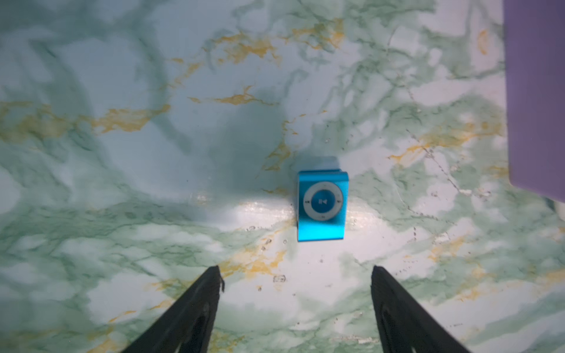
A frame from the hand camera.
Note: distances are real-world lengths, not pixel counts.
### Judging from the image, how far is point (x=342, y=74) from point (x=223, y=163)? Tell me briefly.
They're about 7.9 centimeters apart.

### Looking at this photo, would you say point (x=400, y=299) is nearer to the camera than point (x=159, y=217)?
Yes

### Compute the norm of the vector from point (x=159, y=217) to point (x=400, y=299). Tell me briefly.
Somewhere around 12.7 centimeters.

